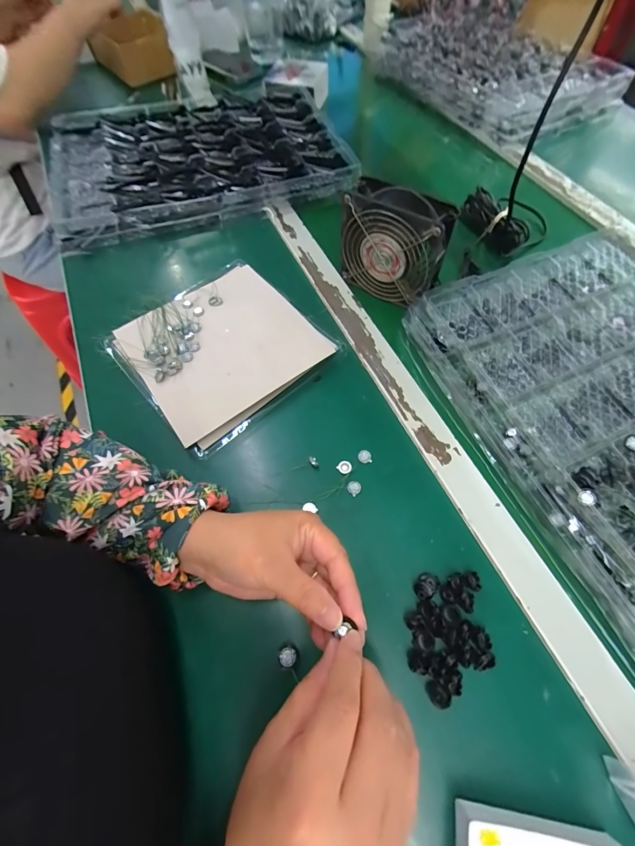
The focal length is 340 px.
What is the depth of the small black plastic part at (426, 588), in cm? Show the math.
Endpoints: (426, 572), (426, 600)
Real size ≈ 2.3 cm
Size in the image = 600 - 572 = 28 px
Distance = focal length * real size / size in the image = 340 * 2.3 / 28 = 27.9 cm
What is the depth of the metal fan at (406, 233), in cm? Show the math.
Endpoints: (341, 220), (445, 253)
Real size ≈ 13.0 cm
Size in the image = sqrt((445 - 341)^2 + (253 - 220)^2) = 109 px
Distance = focal length * real size / size in the image = 340 * 13.0 / 109 = 40.6 cm
